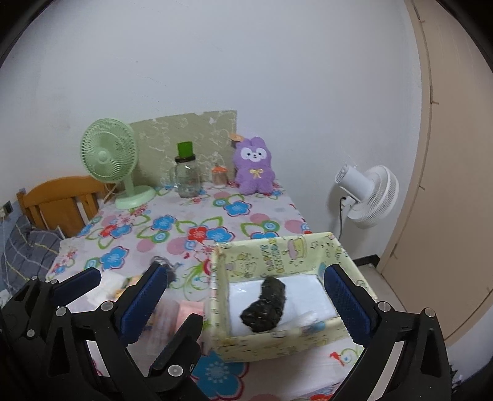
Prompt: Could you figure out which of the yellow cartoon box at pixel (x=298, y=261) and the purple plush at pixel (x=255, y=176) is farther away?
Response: the purple plush

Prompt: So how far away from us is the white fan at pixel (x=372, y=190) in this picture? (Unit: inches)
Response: approximately 25.3 in

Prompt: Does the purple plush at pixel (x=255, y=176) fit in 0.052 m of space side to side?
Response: nope

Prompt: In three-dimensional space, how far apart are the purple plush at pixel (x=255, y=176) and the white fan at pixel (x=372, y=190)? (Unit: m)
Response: approximately 0.480 m

